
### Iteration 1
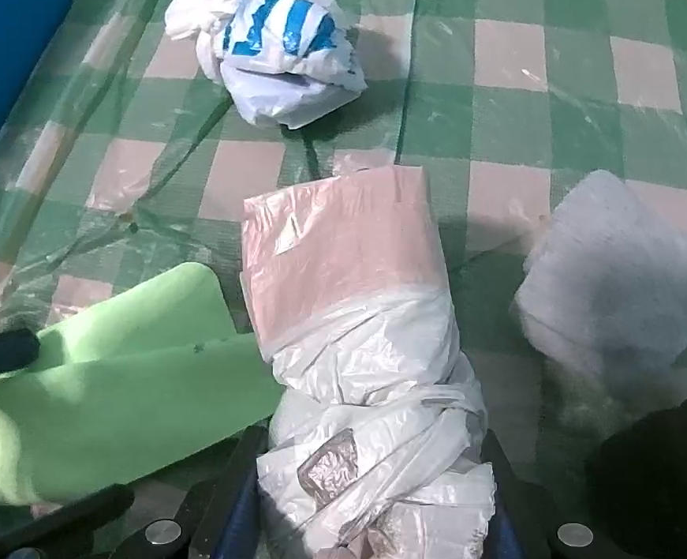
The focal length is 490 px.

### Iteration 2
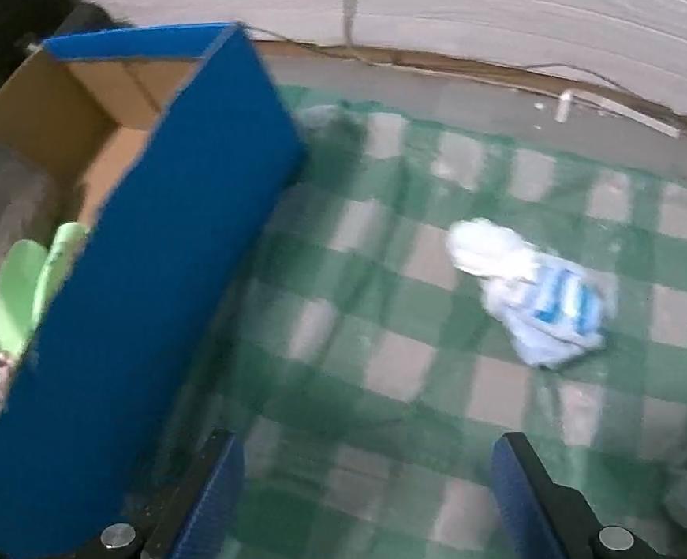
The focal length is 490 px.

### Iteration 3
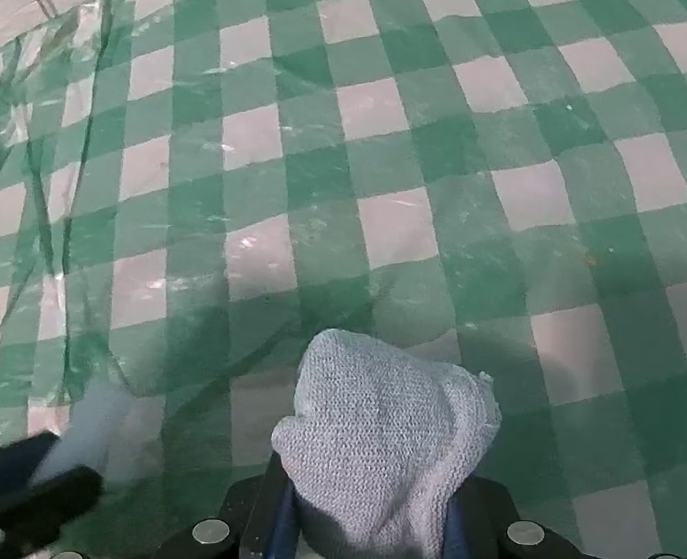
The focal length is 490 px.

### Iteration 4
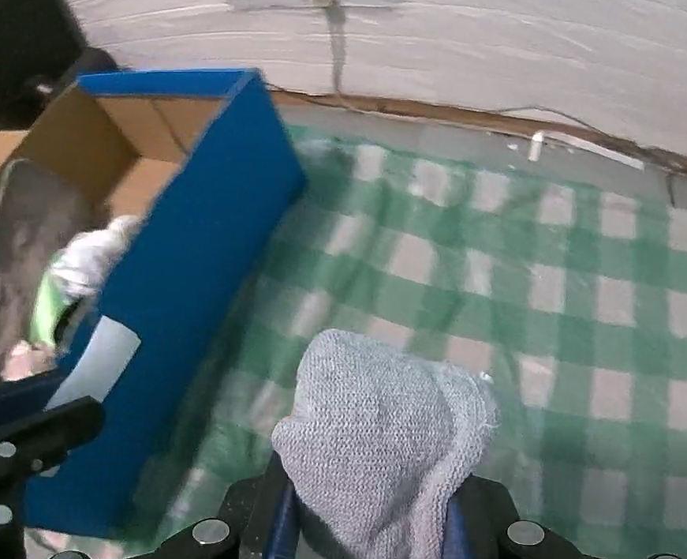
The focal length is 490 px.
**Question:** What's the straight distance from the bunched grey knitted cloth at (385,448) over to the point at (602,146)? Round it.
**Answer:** 37 in.

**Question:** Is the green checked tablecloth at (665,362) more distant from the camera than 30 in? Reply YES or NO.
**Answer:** NO.

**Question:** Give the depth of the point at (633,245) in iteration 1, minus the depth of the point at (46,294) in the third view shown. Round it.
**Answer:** -4 in.

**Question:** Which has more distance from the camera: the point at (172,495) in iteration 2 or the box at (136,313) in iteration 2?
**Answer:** The box at (136,313) in iteration 2.

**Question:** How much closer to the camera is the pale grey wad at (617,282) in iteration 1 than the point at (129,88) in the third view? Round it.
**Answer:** 6 in.

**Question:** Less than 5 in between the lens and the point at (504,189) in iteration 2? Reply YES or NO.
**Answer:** NO.

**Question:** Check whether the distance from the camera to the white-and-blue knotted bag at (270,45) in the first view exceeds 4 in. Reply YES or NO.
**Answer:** YES.

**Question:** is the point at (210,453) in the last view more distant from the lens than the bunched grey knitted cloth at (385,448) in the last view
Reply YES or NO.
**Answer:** YES.

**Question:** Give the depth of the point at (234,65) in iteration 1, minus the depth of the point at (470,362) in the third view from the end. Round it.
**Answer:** -4 in.

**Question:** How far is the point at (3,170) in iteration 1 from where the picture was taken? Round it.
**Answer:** 8 in.

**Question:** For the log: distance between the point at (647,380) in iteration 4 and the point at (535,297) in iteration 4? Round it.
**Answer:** 4 in.

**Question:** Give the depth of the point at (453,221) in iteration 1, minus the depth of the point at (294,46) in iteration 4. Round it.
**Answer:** -30 in.

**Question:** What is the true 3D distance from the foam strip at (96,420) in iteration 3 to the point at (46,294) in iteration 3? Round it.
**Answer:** 4 in.

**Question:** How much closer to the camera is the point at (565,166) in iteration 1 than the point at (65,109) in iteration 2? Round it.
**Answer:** 7 in.

